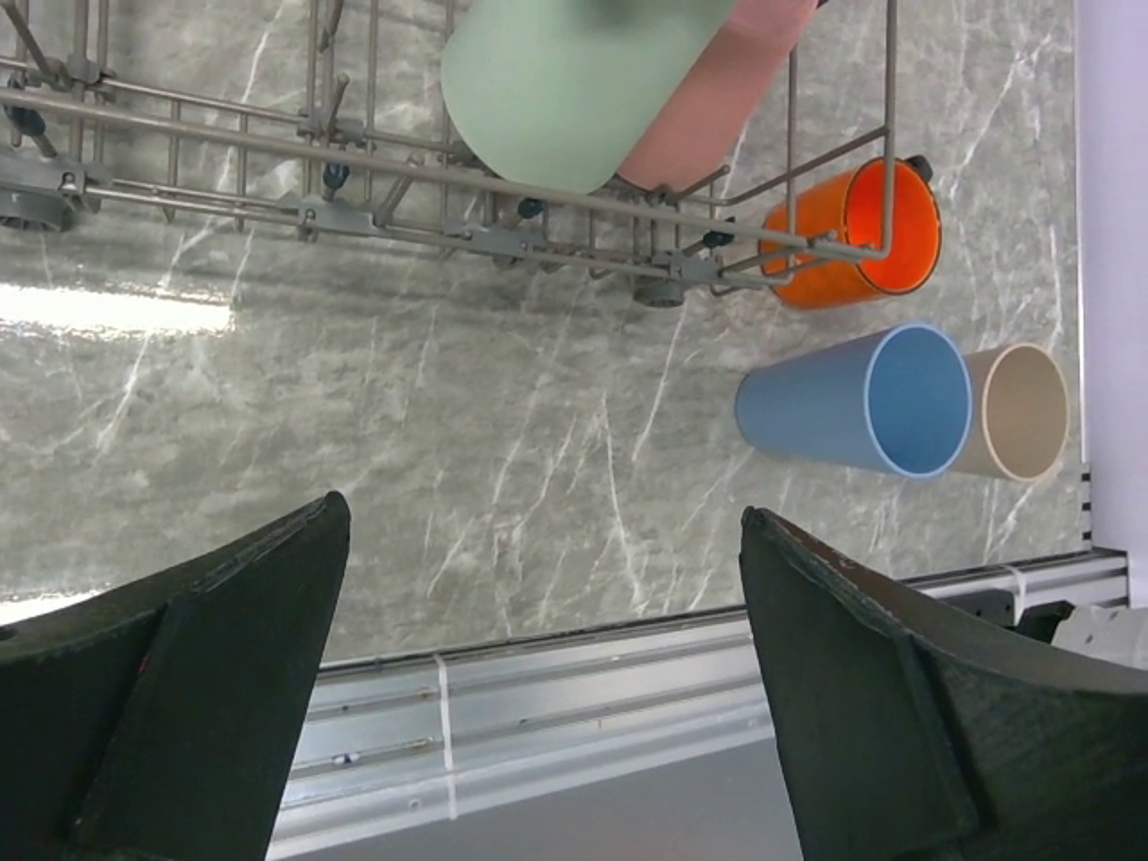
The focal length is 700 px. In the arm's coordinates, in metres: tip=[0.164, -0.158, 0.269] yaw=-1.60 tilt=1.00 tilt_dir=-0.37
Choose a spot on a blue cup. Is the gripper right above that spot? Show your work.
Blue cup: at (910, 426)
Where the gripper would land: (344, 478)
Offset right in the image ≈ 0.319 m
Offset up in the image ≈ 0.036 m
Image right, in the arm's axes = (cos(yaw), sin(yaw)) = (cos(-1.60), sin(-1.60)) = (-0.029, -1.000)
Image up, in the arm's axes = (-sin(yaw), cos(yaw)) = (1.000, -0.029)
Move = offset right × image right + offset up × image up = 0.319 × (-0.029, -1.000) + 0.036 × (1.000, -0.029) = (0.027, -0.320) m
New position = tip + move = (0.164, -0.158) + (0.027, -0.320) = (0.191, -0.478) m
Length of the move = √(0.027² + (-0.320)²) = 0.321 m
Lined up (within 0.02 m)? 0.321 ≥ 0.02, so no
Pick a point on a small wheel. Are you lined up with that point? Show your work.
Small wheel: at (659, 295)
Where the gripper would land: (344, 478)
Offset right in the image ≈ 0.184 m
Offset up in the image ≈ 0.116 m
Image right, in the arm's axes = (cos(yaw), sin(yaw)) = (cos(-1.60), sin(-1.60)) = (-0.029, -1.000)
Image up, in the arm's axes = (-sin(yaw), cos(yaw)) = (1.000, -0.029)
Move = offset right × image right + offset up × image up = 0.184 × (-0.029, -1.000) + 0.116 × (1.000, -0.029) = (0.111, -0.187) m
New position = tip + move = (0.164, -0.158) + (0.111, -0.187) = (0.275, -0.345) m
Length of the move = √(0.111² + (-0.187)²) = 0.217 m
Lined up (within 0.02 m)? 0.217 ≥ 0.02, so no
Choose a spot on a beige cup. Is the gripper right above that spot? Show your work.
Beige cup: at (1017, 431)
Where the gripper would land: (344, 478)
Offset right in the image ≈ 0.418 m
Offset up in the image ≈ 0.035 m
Image right, in the arm's axes = (cos(yaw), sin(yaw)) = (cos(-1.60), sin(-1.60)) = (-0.029, -1.000)
Image up, in the arm's axes = (-sin(yaw), cos(yaw)) = (1.000, -0.029)
Move = offset right × image right + offset up × image up = 0.418 × (-0.029, -1.000) + 0.035 × (1.000, -0.029) = (0.023, -0.419) m
New position = tip + move = (0.164, -0.158) + (0.023, -0.419) = (0.187, -0.577) m
Length of the move = √(0.023² + (-0.419)²) = 0.420 m
Lined up (within 0.02 m)? 0.420 ≥ 0.02, so no
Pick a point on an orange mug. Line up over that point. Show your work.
Orange mug: at (843, 205)
Where the gripper would land: (344, 478)
Offset right in the image ≈ 0.274 m
Offset up in the image ≈ 0.170 m
Image right, in the arm's axes = (cos(yaw), sin(yaw)) = (cos(-1.60), sin(-1.60)) = (-0.029, -1.000)
Image up, in the arm's axes = (-sin(yaw), cos(yaw)) = (1.000, -0.029)
Move = offset right × image right + offset up × image up = 0.274 × (-0.029, -1.000) + 0.170 × (1.000, -0.029) = (0.162, -0.279) m
New position = tip + move = (0.164, -0.158) + (0.162, -0.279) = (0.326, -0.437) m
Length of the move = √(0.162² + (-0.279)²) = 0.323 m
Lined up already (within 0.02 m)? 0.323 ≥ 0.02, so no
